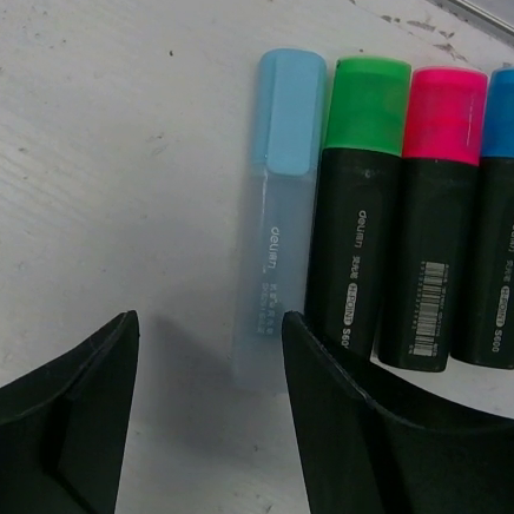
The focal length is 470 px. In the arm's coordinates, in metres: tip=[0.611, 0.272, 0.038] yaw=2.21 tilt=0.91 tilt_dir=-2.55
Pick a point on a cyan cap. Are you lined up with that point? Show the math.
Cyan cap: at (291, 74)
Going straight down, the gripper lands at: (206, 295)
Offset right in the picture ≈ 0.027 m
Offset up in the picture ≈ 0.075 m
Picture right, in the arm's axes = (cos(yaw), sin(yaw)) = (cos(2.21), sin(2.21)) = (-0.597, 0.803)
Picture up, in the arm's axes = (-sin(yaw), cos(yaw)) = (-0.803, -0.597)
Move = offset right × picture right + offset up × picture up = 0.027 × (-0.597, 0.803) + 0.075 × (-0.803, -0.597) = (-0.076, -0.023) m
New position = tip + move = (0.611, 0.272) + (-0.076, -0.023) = (0.535, 0.249) m
Length of the move = √((-0.076)² + (-0.023)²) = 0.079 m
Lined up (within 0.02 m)? 0.079 ≥ 0.02, so no
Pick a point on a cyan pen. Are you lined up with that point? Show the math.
Cyan pen: at (278, 206)
Going straight down, the gripper lands at: (206, 295)
Offset right in the picture ≈ 0.023 m
Offset up in the picture ≈ 0.031 m
Picture right, in the arm's axes = (cos(yaw), sin(yaw)) = (cos(2.21), sin(2.21)) = (-0.597, 0.803)
Picture up, in the arm's axes = (-sin(yaw), cos(yaw)) = (-0.803, -0.597)
Move = offset right × picture right + offset up × picture up = 0.023 × (-0.597, 0.803) + 0.031 × (-0.803, -0.597) = (-0.039, 0.000) m
New position = tip + move = (0.611, 0.272) + (-0.039, 0.000) = (0.572, 0.272) m
Length of the move = √((-0.039)² + 0.000²) = 0.039 m
Lined up (within 0.02 m)? 0.039 ≥ 0.02, so no
